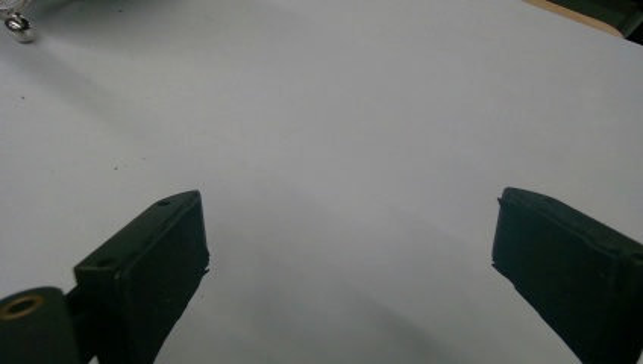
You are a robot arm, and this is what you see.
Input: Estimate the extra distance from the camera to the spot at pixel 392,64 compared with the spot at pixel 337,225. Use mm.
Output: 82
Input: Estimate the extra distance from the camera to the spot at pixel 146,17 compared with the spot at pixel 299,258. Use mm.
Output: 77
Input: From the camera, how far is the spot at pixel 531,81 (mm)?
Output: 244
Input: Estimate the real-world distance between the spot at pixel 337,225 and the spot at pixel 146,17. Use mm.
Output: 181
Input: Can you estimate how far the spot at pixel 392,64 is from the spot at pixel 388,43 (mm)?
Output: 27
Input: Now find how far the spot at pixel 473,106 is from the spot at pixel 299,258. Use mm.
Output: 157
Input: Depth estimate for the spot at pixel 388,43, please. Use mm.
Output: 240
